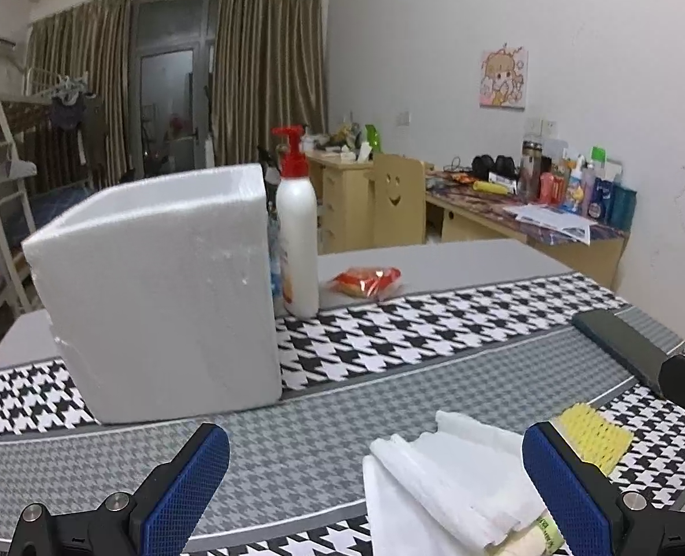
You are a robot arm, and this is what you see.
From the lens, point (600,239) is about 30.5 in away.
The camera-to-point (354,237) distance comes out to 76.3 in.
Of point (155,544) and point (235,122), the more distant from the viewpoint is point (235,122).
